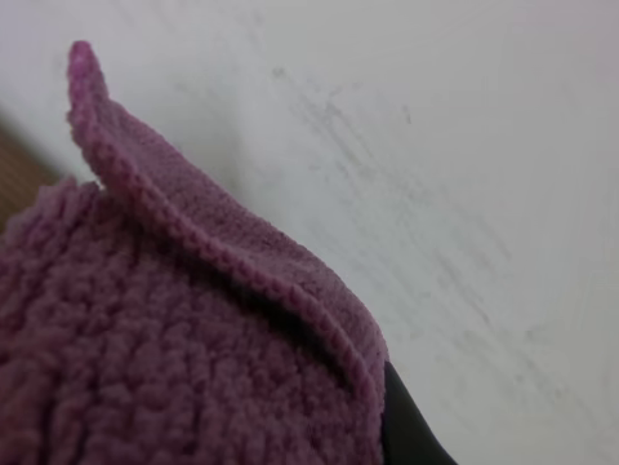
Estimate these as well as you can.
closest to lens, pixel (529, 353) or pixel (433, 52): Pixel (433, 52)
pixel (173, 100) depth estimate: 9.8 inches
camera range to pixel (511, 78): 7.2 inches
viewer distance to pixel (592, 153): 7.5 inches
